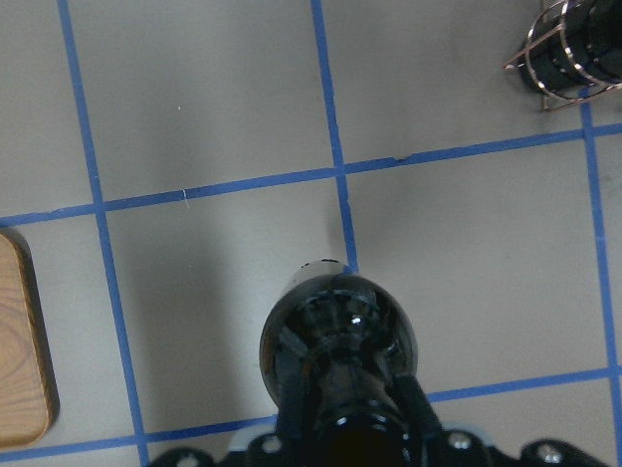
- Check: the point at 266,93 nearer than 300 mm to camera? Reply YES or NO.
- NO
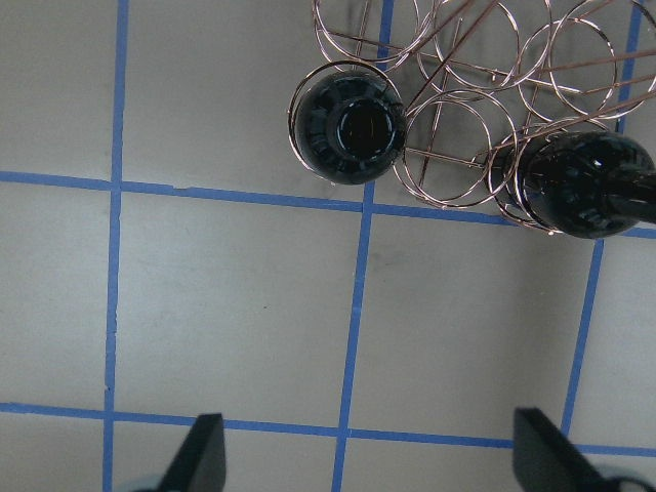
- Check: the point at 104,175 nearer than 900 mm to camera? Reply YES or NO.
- YES
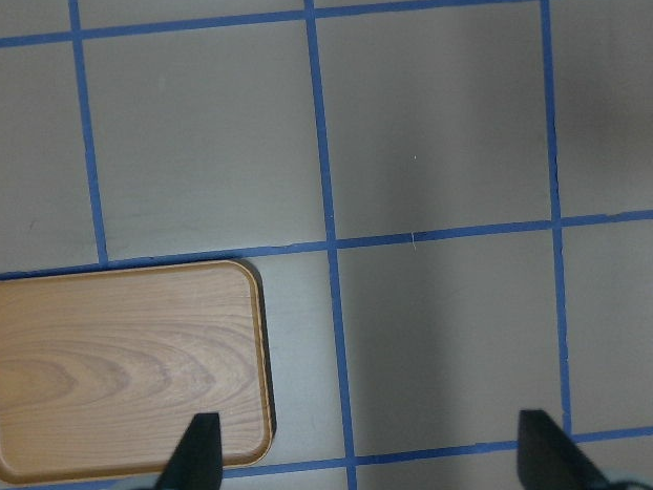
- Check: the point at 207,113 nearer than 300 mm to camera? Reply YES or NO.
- NO
